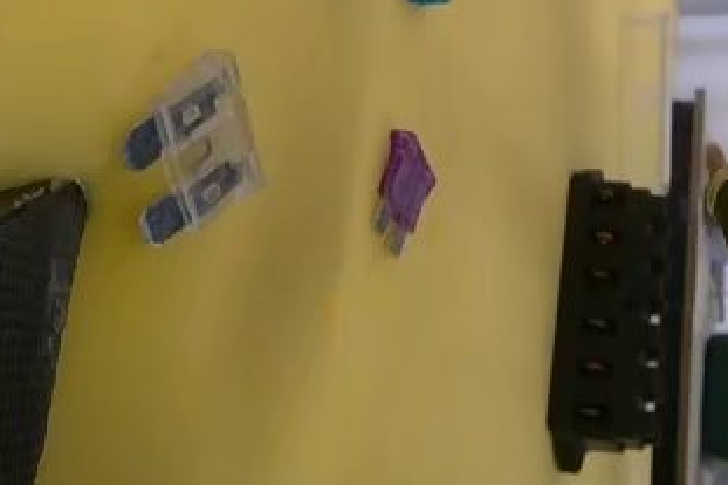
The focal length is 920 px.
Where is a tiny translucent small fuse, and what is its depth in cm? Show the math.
Location: (197, 130)
Opposite edges: (174, 82), (206, 221)
Size in the image = sqrt((206 - 174)**2 + (221 - 82)**2) = 143 px
Real size ~ 1.7 cm
Distance = focal length * real size / size in the image = 920 * 1.7 / 143 = 10.9 cm
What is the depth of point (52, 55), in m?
0.09
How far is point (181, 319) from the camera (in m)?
0.11
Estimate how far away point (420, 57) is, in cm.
19.4
